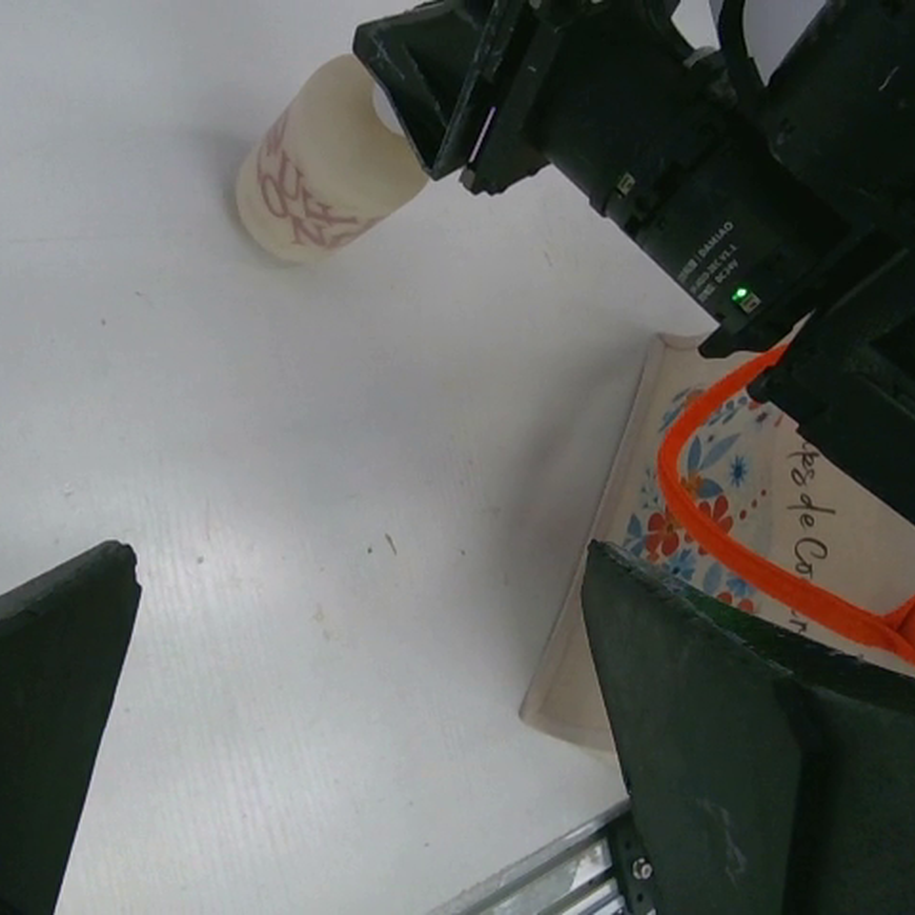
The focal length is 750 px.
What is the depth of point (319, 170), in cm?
37.1
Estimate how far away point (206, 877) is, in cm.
40.6
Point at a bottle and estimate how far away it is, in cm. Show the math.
Location: (307, 168)
Endpoints: (281, 115), (363, 232)
Size in pixels = √((363 - 281)² + (232 - 115)²) = 143 px
Physical size ≈ 7.2 cm
Depth = focal length · physical size / size in pixels = 750 · 7.2 / 143 = 37.8 cm
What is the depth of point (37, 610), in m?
0.108
